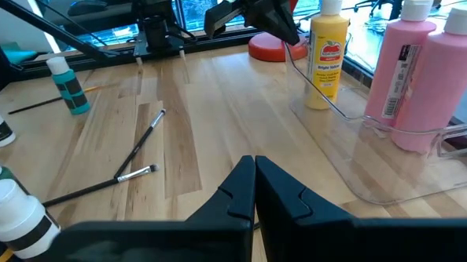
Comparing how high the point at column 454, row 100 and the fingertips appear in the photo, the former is higher.
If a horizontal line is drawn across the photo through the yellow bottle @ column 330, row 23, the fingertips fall below it.
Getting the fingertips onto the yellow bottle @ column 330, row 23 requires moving 11.5cm right, 5.9cm up and 25.6cm forward.
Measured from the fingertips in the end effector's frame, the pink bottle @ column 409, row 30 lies 18.4cm right, 5.2cm up and 20.1cm forward.
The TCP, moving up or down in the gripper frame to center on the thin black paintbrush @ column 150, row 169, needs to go 11.7cm down.
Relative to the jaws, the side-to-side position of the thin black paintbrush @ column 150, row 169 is 11.7cm left.
